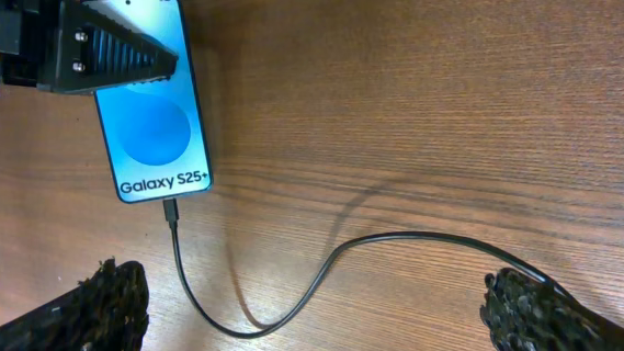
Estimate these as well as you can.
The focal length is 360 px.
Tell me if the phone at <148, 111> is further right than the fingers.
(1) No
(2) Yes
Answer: 1
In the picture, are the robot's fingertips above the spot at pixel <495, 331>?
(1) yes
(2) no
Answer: 1
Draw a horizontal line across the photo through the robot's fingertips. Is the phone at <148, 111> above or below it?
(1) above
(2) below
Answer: 1
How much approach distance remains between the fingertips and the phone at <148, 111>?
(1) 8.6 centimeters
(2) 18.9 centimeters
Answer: 2
